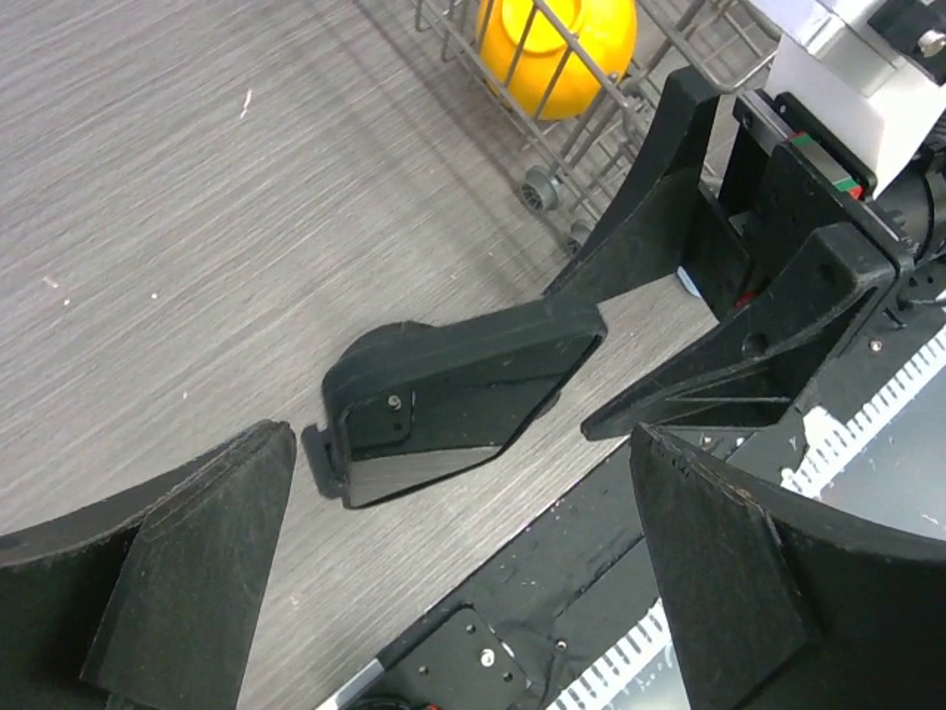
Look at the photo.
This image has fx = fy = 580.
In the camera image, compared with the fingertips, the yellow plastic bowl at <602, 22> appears higher.
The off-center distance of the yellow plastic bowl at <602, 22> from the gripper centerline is 9 cm right.
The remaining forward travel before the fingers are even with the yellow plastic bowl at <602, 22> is 31 cm.
